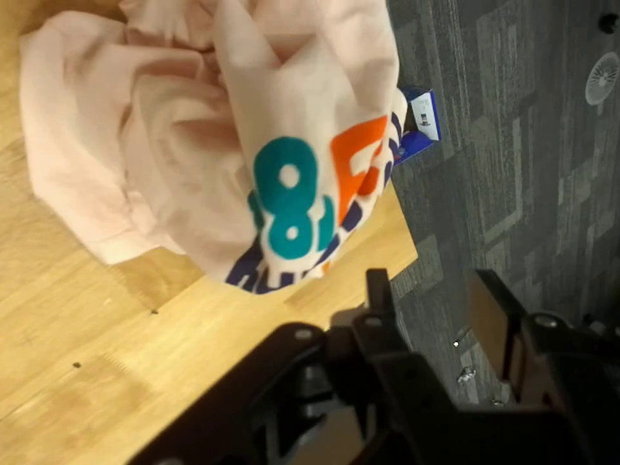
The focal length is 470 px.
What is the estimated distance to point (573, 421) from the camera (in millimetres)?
79

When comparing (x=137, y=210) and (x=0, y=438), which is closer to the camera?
(x=137, y=210)

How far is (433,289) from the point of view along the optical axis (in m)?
2.075

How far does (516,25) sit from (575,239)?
4.629 feet

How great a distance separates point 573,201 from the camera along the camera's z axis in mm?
2352

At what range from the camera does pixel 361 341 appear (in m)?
0.117

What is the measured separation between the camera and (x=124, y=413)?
410 mm

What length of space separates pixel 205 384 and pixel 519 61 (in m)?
1.727

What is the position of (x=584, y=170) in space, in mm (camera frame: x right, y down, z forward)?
(1375, -309, 2274)

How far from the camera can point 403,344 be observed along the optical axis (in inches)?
4.49

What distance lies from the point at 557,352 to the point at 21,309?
336mm

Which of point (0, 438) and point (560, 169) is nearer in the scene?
point (0, 438)

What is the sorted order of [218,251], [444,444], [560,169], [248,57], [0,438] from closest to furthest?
[444,444] → [248,57] → [218,251] → [0,438] → [560,169]

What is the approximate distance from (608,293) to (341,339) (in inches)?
144.49

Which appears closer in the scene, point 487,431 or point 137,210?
point 487,431

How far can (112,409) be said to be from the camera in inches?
15.83

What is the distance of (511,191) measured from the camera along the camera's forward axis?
2.041 m

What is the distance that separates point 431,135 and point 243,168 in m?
1.307

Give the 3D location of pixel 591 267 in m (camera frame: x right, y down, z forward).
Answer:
(1.748, 0.215, 2.811)

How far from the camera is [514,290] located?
2453 mm

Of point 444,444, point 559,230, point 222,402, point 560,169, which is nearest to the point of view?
point 444,444

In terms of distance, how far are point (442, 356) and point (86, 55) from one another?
236.4cm

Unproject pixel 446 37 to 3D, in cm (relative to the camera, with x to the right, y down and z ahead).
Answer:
(44.2, -63.0, 150.5)
